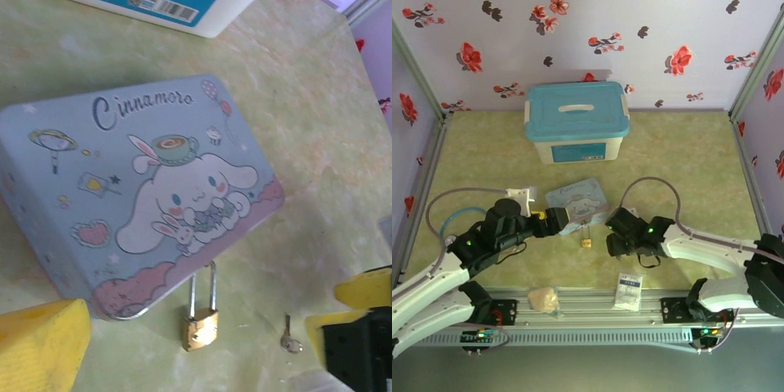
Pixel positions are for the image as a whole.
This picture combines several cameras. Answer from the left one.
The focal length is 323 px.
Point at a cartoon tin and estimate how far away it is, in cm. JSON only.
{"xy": [138, 196], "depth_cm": 19.4}
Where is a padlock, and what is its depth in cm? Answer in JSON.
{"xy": [200, 327], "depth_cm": 25.1}
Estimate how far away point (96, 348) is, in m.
0.218
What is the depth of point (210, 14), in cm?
35.6
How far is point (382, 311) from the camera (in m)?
0.231
